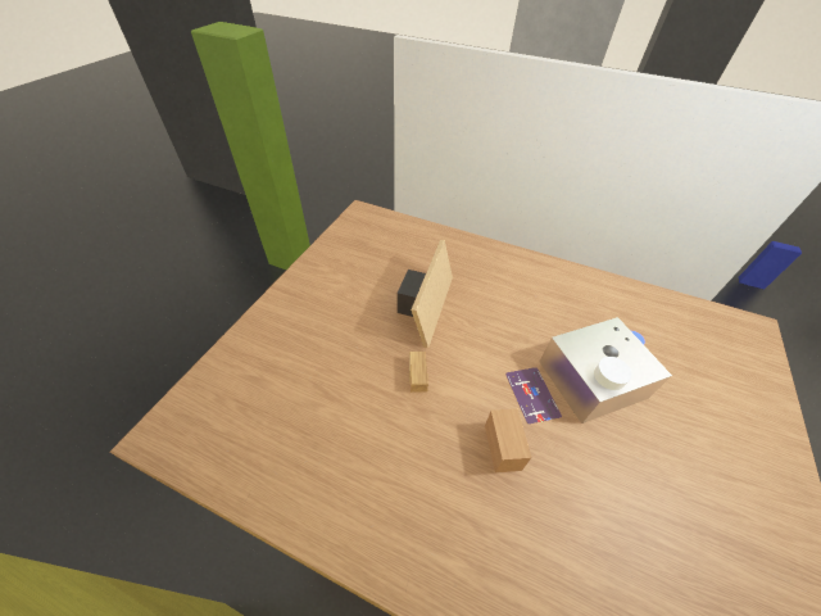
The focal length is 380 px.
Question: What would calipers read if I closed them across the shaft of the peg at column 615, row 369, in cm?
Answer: 4.2

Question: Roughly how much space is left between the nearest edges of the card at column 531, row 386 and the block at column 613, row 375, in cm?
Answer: 1.0

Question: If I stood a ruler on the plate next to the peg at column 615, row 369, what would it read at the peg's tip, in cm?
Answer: 1.8

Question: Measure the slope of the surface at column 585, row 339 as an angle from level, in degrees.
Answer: 0

